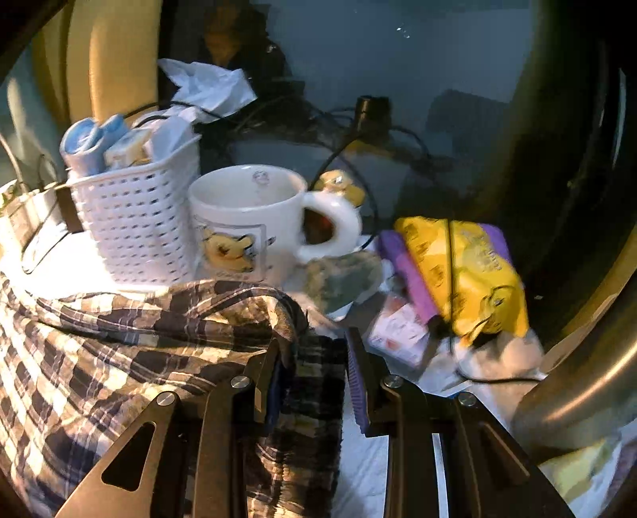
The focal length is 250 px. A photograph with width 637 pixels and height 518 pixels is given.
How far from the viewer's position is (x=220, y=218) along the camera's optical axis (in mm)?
160

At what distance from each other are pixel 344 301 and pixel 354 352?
0.094 meters

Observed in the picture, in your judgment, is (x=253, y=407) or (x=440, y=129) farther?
(x=440, y=129)

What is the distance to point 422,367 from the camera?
0.517 ft

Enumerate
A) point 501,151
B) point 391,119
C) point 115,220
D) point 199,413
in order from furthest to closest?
point 501,151, point 391,119, point 115,220, point 199,413

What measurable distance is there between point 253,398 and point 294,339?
4.1cm

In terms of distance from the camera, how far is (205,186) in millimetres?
188

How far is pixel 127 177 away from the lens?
117 millimetres

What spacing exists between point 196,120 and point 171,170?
0.087 metres

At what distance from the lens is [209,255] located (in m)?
0.178

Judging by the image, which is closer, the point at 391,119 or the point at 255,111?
the point at 255,111

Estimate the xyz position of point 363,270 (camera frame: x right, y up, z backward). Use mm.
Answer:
(36, 2, -183)

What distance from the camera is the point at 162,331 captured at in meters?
0.129

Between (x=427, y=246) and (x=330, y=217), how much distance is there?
0.292 ft

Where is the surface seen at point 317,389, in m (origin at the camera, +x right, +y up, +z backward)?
(0.000, -0.052, -0.100)

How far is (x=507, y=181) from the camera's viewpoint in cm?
31.5

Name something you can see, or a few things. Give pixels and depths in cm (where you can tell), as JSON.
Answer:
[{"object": "yellow packet", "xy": [466, 271], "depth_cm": 16.5}, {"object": "mug", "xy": [255, 223], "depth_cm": 16.5}, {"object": "white basket", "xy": [135, 231], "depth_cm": 14.6}, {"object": "pants", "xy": [120, 351]}]

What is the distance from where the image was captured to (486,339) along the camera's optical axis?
0.184 m
